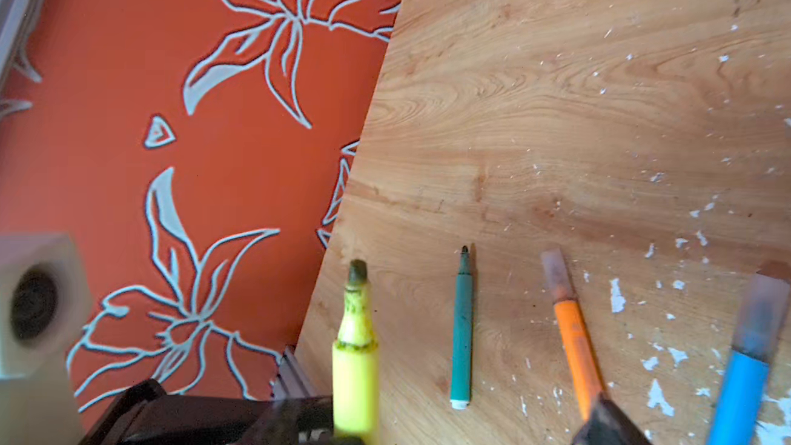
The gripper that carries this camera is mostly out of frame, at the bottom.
Q: How far away along the pointing direction is the orange pen at pixel column 574, row 335 from the gripper fingertips? I need it in centimetres. Digits only.
A: 12.7
Q: How far forward is the green pen at pixel column 461, row 330, measured from the fingertips along where the gripper points? I need it in centimetres. Digits only.
A: 19.0
Q: Is the green pen at pixel column 461, row 330 further left than the gripper is? Reply YES or NO.
A: NO
Q: The blue pen at pixel column 768, row 293 within 30 cm of the fingers' ends? Reply YES or NO.
A: YES
